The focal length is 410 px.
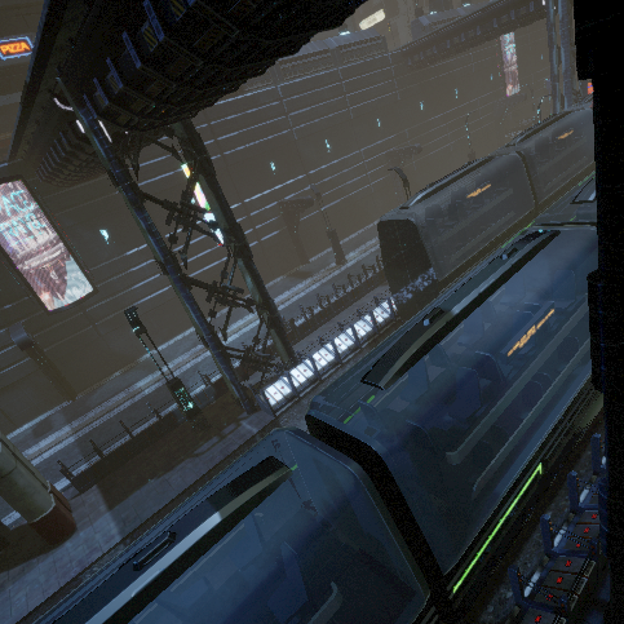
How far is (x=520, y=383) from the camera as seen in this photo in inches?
294

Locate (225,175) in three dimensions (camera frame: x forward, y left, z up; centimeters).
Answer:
(2906, 562, 907)

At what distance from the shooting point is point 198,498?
13.9 m

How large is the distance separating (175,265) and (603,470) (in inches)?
519

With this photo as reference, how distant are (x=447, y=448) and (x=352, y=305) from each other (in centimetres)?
1567

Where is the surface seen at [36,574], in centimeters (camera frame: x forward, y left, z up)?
(1283, 831, -802)

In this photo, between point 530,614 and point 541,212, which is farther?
point 541,212

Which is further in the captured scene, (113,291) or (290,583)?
(113,291)

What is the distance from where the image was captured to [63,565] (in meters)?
12.7

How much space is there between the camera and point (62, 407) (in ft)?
79.0

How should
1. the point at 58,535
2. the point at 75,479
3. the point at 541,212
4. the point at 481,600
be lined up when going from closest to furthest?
the point at 481,600 < the point at 58,535 < the point at 75,479 < the point at 541,212

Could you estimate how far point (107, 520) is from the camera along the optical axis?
13.9 metres

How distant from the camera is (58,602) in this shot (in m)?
11.9

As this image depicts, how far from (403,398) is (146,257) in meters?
22.3

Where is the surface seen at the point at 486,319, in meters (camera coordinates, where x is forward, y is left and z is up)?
(9.65, -4.24, -0.20)

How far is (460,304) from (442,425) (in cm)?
240

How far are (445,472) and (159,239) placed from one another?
1085 centimetres

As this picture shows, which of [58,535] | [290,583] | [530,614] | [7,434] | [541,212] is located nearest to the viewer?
[290,583]

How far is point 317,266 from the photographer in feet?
102

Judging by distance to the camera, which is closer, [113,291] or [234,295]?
[234,295]

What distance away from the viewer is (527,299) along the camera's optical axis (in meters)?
10.5

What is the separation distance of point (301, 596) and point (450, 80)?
46162 mm

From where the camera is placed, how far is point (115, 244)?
2567 centimetres
